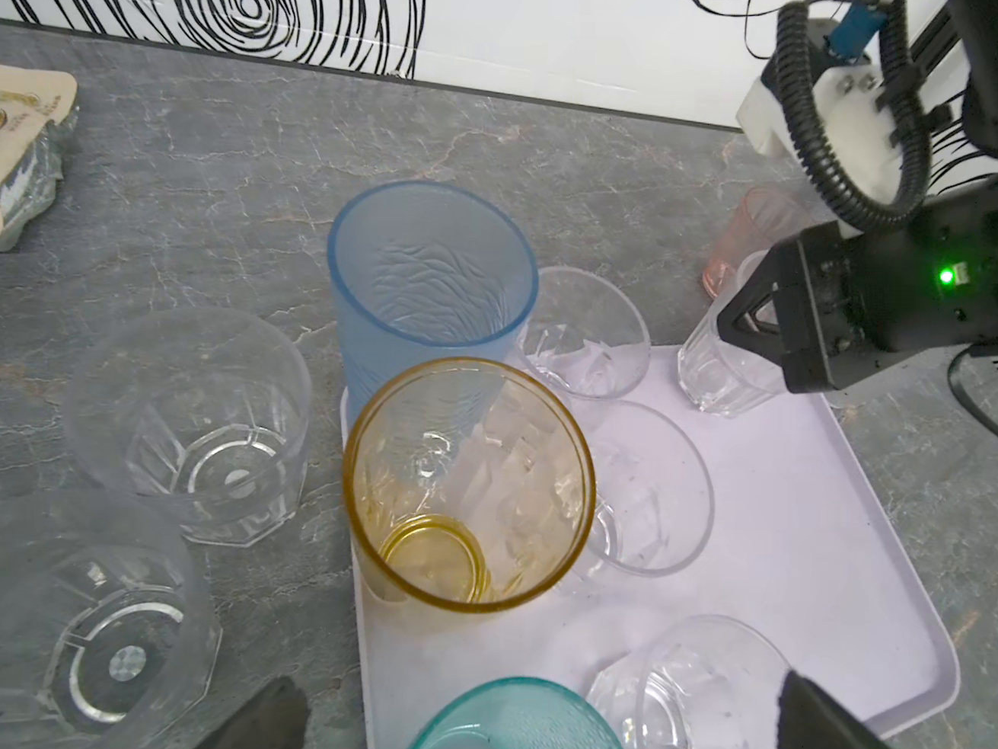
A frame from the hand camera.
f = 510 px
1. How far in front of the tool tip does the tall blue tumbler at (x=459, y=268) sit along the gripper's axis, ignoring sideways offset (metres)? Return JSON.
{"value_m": 0.184}
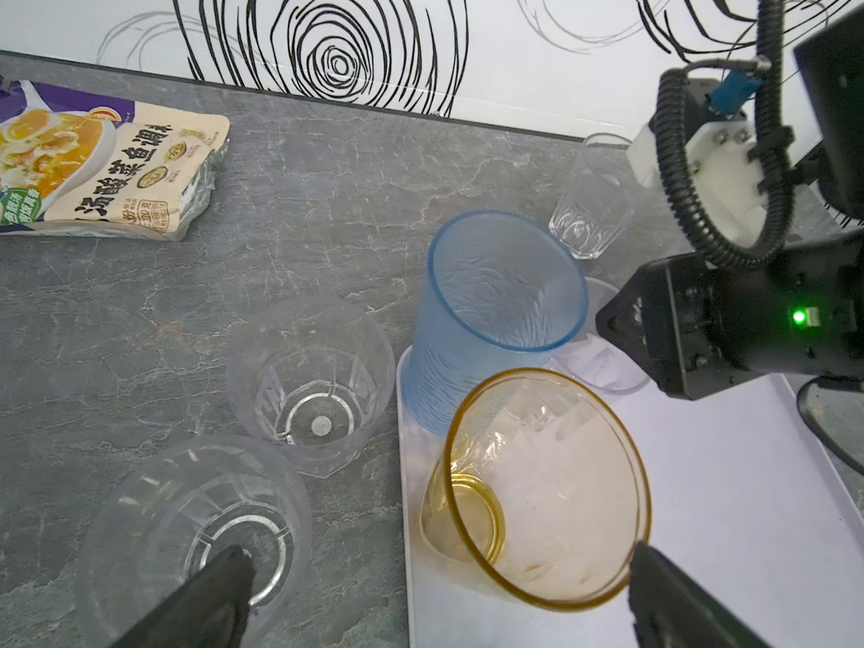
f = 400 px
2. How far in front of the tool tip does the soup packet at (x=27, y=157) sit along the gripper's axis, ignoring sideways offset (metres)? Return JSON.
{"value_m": 0.274}
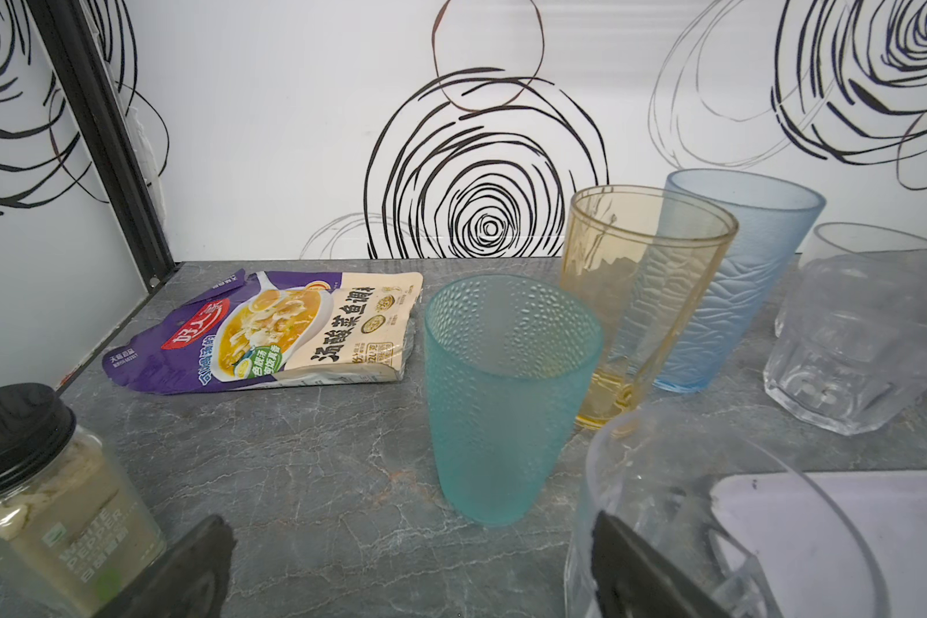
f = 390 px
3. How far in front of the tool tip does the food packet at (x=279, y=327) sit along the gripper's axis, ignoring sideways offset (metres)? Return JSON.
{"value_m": 0.225}
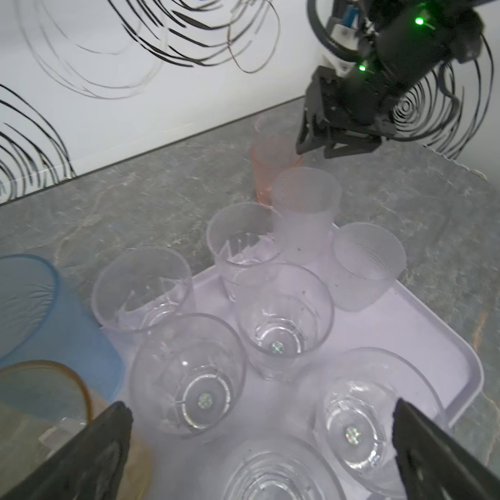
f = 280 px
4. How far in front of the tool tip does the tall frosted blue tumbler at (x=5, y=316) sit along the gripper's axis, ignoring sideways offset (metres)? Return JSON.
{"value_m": 0.104}
